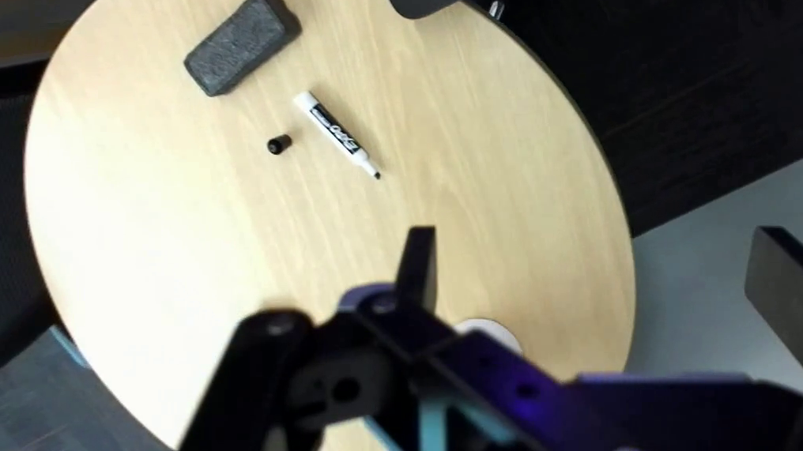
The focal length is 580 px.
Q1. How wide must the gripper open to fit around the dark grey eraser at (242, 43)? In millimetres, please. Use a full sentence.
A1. To fit around the dark grey eraser at (242, 43), the fingers should spread 55 mm.

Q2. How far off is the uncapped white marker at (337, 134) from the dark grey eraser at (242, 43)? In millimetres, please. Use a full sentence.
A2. A straight line from the dark grey eraser at (242, 43) to the uncapped white marker at (337, 134) would be 130 mm long.

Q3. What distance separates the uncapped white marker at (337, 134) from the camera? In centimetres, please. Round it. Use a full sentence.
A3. The estimated depth of the uncapped white marker at (337, 134) from the camera is 61 cm.

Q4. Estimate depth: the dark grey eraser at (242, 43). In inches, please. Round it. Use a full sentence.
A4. The dark grey eraser at (242, 43) lies at roughly 23 in from the camera.

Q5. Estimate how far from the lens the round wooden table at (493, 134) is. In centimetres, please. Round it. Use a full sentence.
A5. Seen from the camera, the round wooden table at (493, 134) lies at a depth of 59 cm.

